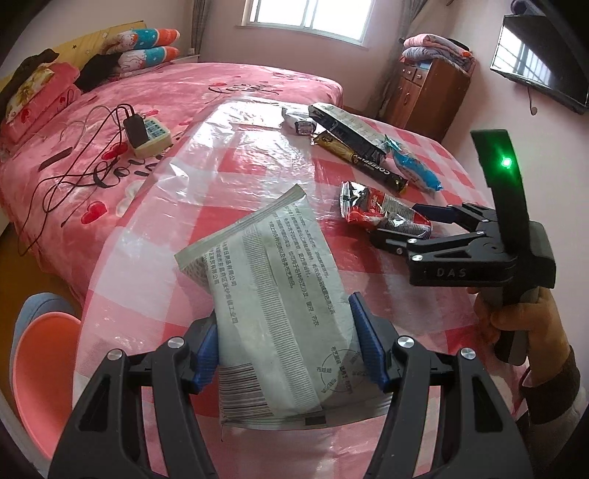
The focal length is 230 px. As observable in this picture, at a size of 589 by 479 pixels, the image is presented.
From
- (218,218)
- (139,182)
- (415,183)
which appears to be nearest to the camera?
(218,218)

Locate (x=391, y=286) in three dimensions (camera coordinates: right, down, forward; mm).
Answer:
(86, 39, 179)

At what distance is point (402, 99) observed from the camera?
4.586 ft

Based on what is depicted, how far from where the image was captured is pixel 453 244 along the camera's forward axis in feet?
0.433

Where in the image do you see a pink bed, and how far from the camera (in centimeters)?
(122,147), 41.9 centimeters

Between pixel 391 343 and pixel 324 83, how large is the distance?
1482 mm

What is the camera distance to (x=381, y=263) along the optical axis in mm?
193

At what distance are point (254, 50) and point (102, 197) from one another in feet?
8.732

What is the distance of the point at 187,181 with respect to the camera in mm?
211

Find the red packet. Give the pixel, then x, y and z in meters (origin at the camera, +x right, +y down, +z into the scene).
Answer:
[372, 208], at (0.078, -0.031, 0.206)

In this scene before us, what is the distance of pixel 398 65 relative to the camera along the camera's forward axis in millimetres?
1565

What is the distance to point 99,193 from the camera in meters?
0.301

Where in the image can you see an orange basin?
[41,372]

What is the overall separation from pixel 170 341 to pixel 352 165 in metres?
0.296

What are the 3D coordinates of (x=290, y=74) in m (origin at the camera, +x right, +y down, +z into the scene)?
(-0.007, -1.098, 1.203)

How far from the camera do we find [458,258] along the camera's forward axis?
0.115 m

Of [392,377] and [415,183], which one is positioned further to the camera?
[415,183]

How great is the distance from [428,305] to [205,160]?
28.3cm

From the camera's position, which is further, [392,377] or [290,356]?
[290,356]

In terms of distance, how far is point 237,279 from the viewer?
0.104 meters

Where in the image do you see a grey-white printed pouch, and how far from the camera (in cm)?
[272,306], 9.9 cm
